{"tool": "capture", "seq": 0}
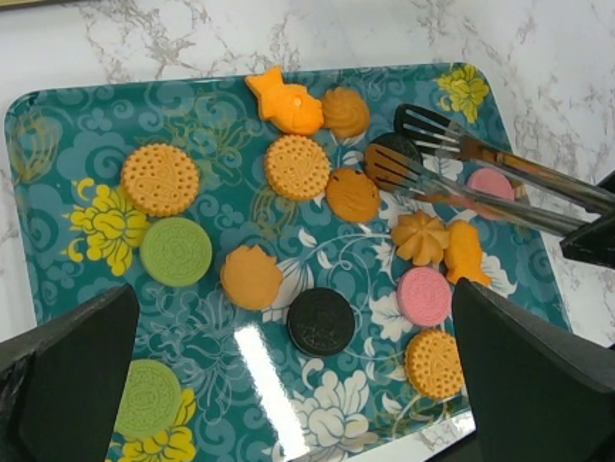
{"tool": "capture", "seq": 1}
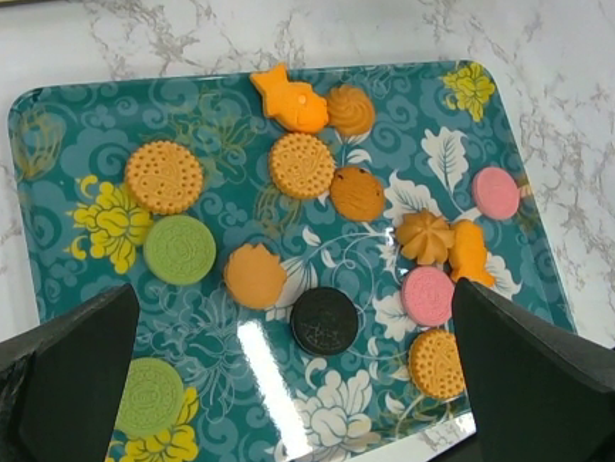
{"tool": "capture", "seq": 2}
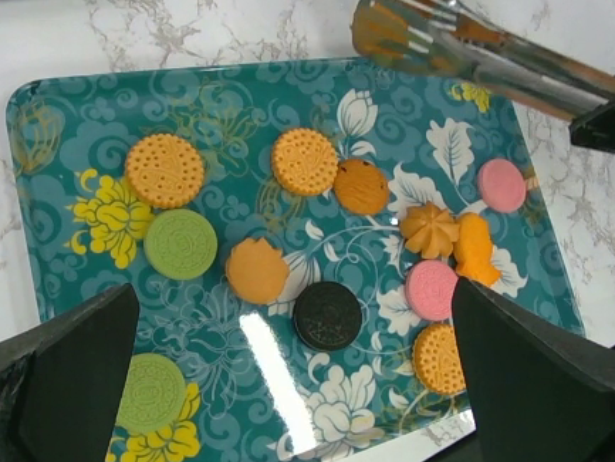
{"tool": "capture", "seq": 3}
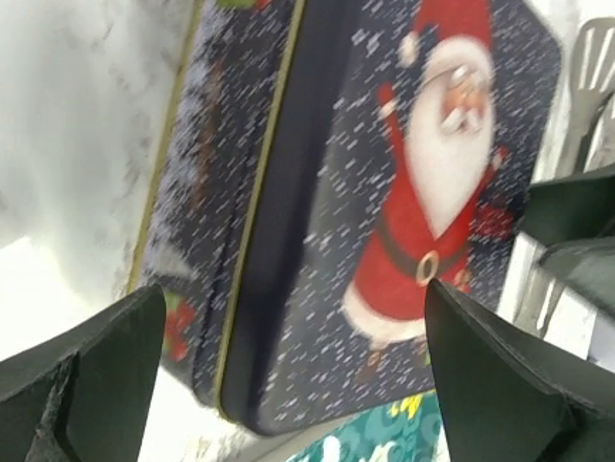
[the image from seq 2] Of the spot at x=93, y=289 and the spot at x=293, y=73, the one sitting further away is the spot at x=293, y=73.
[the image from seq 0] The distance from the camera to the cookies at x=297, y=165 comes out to 38.9 centimeters.
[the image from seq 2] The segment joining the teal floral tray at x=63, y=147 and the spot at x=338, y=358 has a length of 22.0 centimeters.
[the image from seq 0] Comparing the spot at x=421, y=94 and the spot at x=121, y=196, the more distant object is the spot at x=421, y=94.
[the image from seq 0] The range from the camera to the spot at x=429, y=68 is 46.1 centimeters.
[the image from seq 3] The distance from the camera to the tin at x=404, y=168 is 17.7 centimeters.
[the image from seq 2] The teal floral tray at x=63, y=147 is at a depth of 33.6 centimeters.
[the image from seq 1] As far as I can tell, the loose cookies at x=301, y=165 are 38.7 centimeters from the camera.
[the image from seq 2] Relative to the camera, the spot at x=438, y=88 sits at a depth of 45.3 centimeters.
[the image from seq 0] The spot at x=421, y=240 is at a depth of 40.3 centimeters.
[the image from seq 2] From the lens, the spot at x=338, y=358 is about 37.0 centimeters away.
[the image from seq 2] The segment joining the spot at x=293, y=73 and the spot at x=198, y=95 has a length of 7.2 centimeters.
